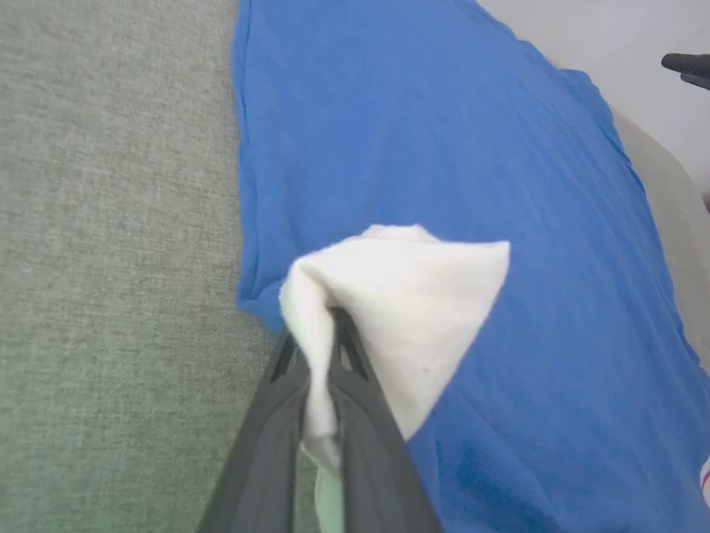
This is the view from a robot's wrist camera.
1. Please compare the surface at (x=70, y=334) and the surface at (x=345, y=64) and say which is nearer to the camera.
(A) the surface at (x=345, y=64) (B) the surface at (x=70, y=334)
B
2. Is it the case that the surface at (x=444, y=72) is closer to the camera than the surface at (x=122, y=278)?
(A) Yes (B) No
B
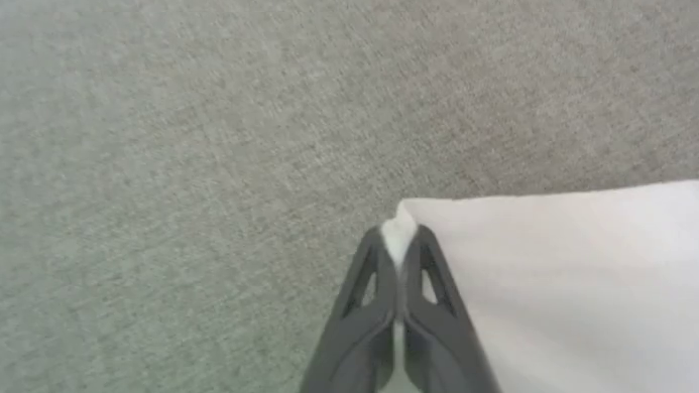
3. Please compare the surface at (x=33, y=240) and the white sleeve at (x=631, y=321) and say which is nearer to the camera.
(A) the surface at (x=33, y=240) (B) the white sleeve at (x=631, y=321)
B
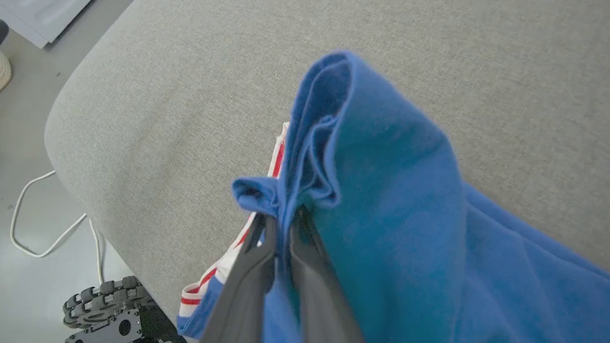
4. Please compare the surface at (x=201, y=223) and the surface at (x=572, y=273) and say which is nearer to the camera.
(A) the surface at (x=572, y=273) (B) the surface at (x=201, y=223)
A
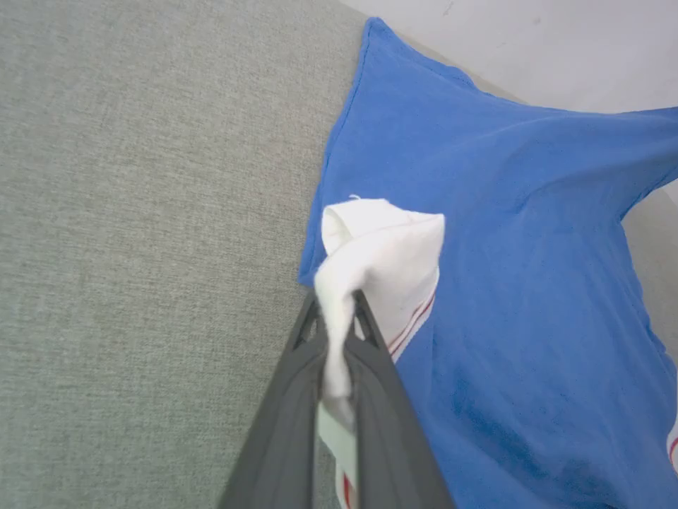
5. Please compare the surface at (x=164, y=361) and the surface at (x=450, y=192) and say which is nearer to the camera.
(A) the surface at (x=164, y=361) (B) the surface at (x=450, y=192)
A
